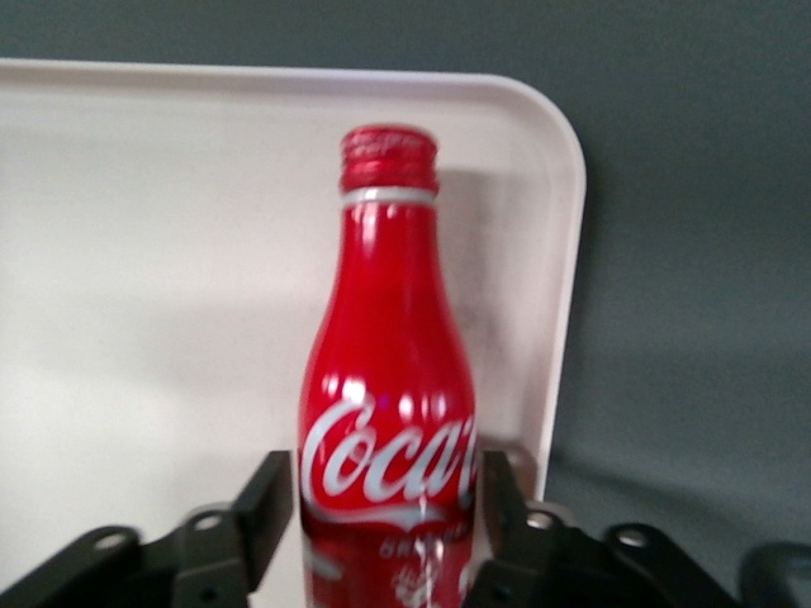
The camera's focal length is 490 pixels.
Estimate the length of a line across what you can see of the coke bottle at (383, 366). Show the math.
Physical size ~ 4.4 cm
Opposite edges: (308, 366), (466, 366)
Size in pixels = 466 - 308 = 158 px
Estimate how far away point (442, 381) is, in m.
0.128
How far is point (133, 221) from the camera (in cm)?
20.0
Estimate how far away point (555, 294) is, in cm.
16.7
